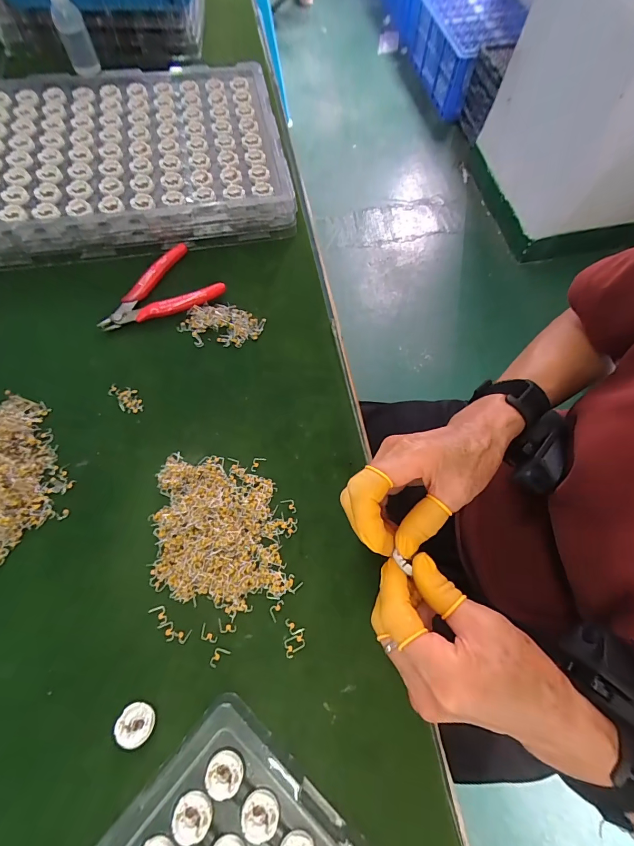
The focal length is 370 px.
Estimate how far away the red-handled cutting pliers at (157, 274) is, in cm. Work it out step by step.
Opposite edges: (187, 246), (103, 330)
Physical span parallel to the image plane ≈ 12.1 cm
Span in the image = √((187 − 103)² + (330 − 246)²) = 119 px
Distance from the camera = focal length × physical span ÷ span in the image = 370 × 12.1 ÷ 119 = 37.6 cm
